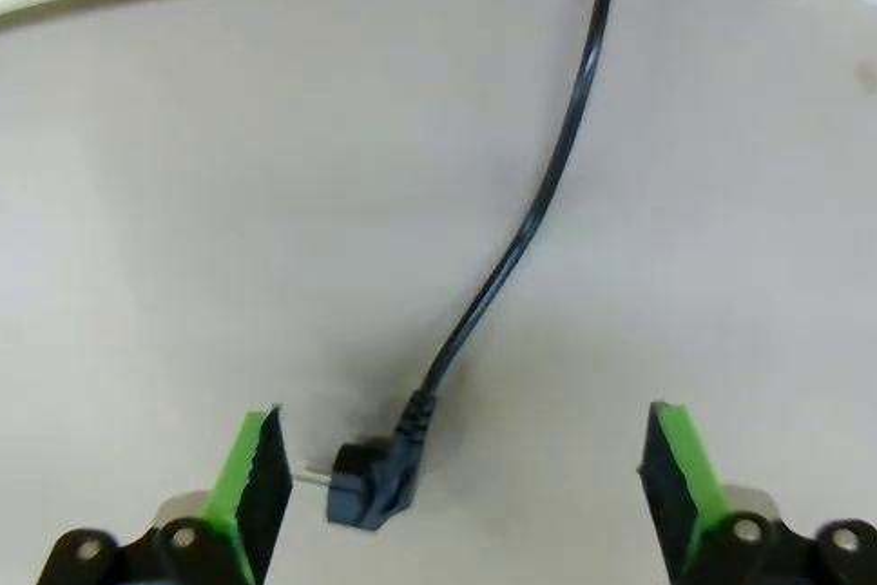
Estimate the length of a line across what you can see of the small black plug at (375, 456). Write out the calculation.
Actual size ≈ 3.4 cm
Edge pixels: (341, 448), (417, 466)
Size in the image = √((417 - 341)² + (466 - 448)²) = 78 px
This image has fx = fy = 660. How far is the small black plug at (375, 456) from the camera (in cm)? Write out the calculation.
Distance from the camera = focal length · actual size / size in the image = 660 · 3.4 / 78 = 28.8 cm
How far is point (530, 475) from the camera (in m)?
0.281
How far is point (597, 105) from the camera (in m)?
0.277
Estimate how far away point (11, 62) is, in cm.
31.4
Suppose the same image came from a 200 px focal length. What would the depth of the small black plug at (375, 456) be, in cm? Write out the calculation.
Distance from the camera = focal length · actual size / size in the image = 200 · 3.4 / 78 = 8.7 cm
